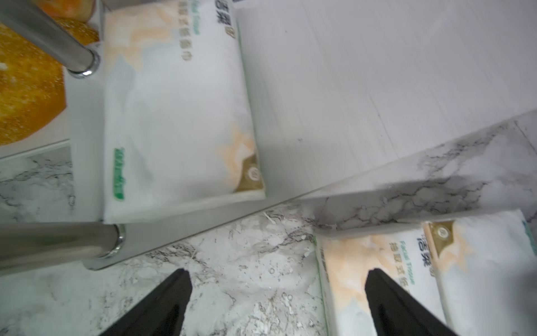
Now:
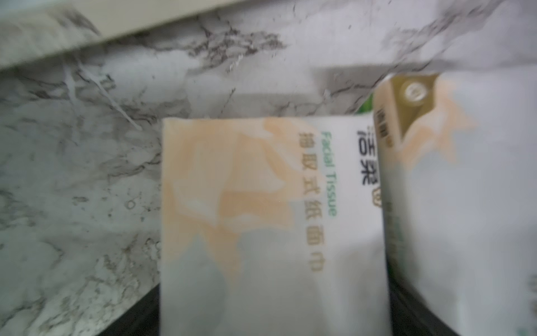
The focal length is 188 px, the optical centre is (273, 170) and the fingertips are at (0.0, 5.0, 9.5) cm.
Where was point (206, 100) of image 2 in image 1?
[311, 204]
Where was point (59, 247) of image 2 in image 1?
[233, 296]
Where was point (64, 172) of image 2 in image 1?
[233, 250]
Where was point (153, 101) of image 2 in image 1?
[281, 206]
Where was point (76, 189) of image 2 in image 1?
[240, 260]
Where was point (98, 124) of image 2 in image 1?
[250, 220]
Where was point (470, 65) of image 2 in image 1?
[476, 179]
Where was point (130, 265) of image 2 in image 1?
[273, 309]
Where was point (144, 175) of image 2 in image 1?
[278, 252]
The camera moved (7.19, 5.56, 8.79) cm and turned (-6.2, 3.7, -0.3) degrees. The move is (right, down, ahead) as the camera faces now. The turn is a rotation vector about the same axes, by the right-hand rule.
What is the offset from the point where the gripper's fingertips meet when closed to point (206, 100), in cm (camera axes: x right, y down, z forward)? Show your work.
In image 1: (311, 204)
Lens distortion: small
Corrected for the turn = (311, 204) rotated by (6.2, -3.7, 0.3) degrees = (298, 183)
Parallax in x = 298 - 206 = 92 px
Pixels from centre = 298 - 273 = 25 px
Depth = (focal length · move right - pixels from centre · move ahead) / parallax = (188 · 7.19 - 25 · 8.79) / 92 = (1351.72 - 219.75) / 92 = 1131.97 / 92 = 12.3 cm
Right of the camera ≈ -4.4 cm
Down from the camera ≈ -4.3 cm
From the fingertips = (right, down, depth) - fingertips = (-4.4, -4.3, 12.3) - (0.0, 5.0, 9.5) = (-4.4, -9.3, 2.8) cm
Is that point where the fingertips would close? no
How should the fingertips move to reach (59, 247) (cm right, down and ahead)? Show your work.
In image 1: (233, 296)
Lens distortion: small
Corrected for the turn = (233, 296) rotated by (6.2, -3.7, 0.3) degrees = (222, 270)
Parallax in x = 222 - 59 = 163 px
Pixels from centre = 222 - 273 = -51 px
Depth = (focal length · move right - pixels from centre · move ahead) / parallax = (188 · 7.19 - (-51) · 8.79) / 163 = (1351.72 - (-448.29)) / 163 = 1800.01 / 163 = 11.0 cm
Right of the camera ≈ -12.6 cm
Down from the camera ≈ 4.2 cm
From the fingertips = (right, down, depth) - fingertips = (-12.6, 4.2, 11.0) - (0.0, 5.0, 9.5) = (-12.6, -0.8, 1.5) cm
Is that point where the fingertips would close? no
